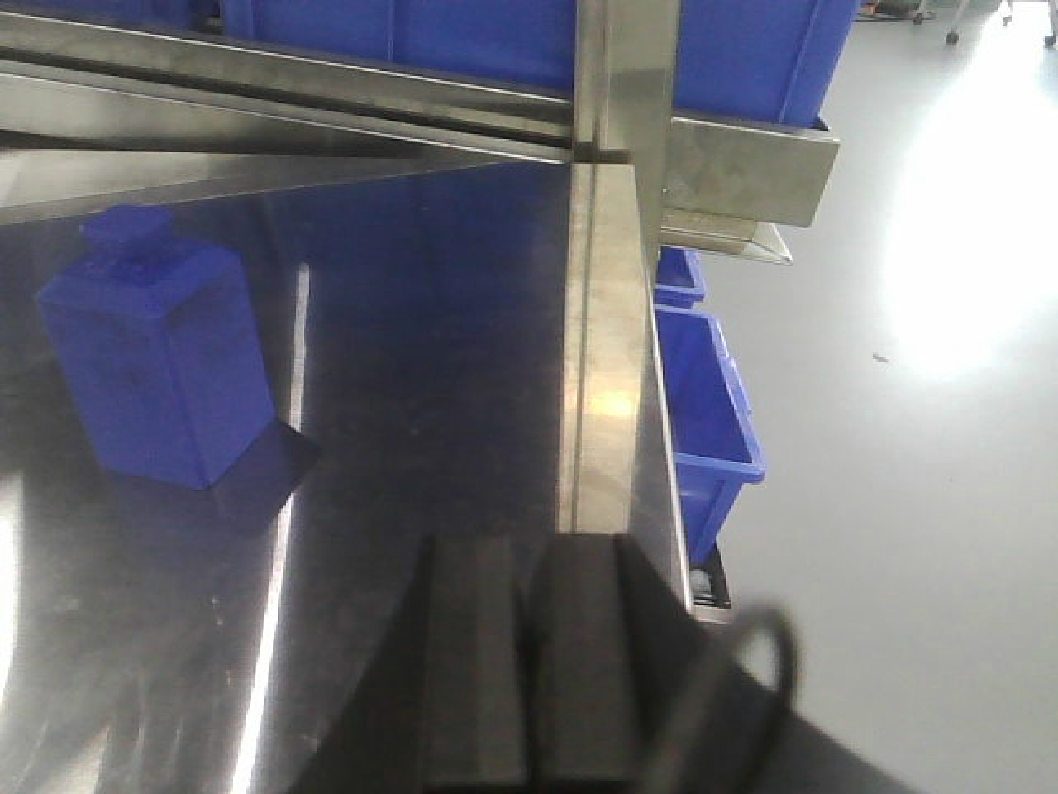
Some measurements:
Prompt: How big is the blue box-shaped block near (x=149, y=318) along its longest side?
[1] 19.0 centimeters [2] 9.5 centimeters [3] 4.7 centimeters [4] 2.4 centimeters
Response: 2

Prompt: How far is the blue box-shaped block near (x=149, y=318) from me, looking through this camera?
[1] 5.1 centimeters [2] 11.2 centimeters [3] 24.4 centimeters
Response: 3

